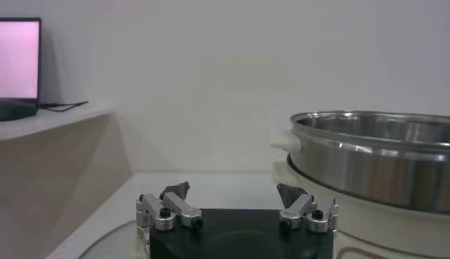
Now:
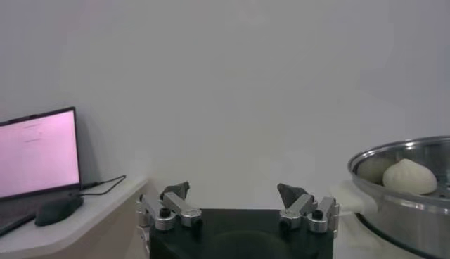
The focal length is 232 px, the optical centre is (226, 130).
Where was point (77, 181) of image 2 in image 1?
[35, 96]
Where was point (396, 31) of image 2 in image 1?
[372, 14]
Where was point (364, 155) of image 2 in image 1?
[309, 115]
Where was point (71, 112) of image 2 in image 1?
[36, 24]
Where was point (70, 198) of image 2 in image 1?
[23, 104]
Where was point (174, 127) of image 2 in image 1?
[144, 63]
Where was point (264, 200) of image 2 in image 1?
[218, 150]
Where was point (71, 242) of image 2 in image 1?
[15, 137]
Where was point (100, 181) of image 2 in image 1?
[60, 103]
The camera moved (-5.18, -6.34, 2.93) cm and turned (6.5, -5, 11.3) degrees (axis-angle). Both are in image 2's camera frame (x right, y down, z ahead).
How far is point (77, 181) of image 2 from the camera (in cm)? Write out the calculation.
In image 1: (35, 96)
Lens distortion: small
With the camera's turn undone = (35, 96) rotated by (-6.5, 5, -11.3) degrees = (67, 157)
Parallax in y = 157 − 181 = -24 px
Pixels from centre = 157 − 130 = 27 px
Depth = (focal length × move down − pixels from centre × move ahead) ÷ parallax = (232 × (-6.34) − 27 × 2.93) ÷ (-24) = (-1470.88 − 79.11) ÷ (-24) = -1549.99 ÷ (-24) = 64.6 cm
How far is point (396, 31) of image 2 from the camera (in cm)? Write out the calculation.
In image 1: (372, 14)
Lens distortion: small
With the camera's turn undone = (372, 14) rotated by (-6.5, 5, -11.3) degrees = (369, 12)
Parallax in x = 369 − 396 = -27 px
Pixels from centre = 369 − 226 = 143 px
Depth = (focal length × move right − pixels from centre × move ahead) ÷ parallax = (232 × (-5.18) − 143 × 2.93) ÷ (-27) = (-1201.76 − 418.99) ÷ (-27) = -1620.75 ÷ (-27) = 60.0 cm
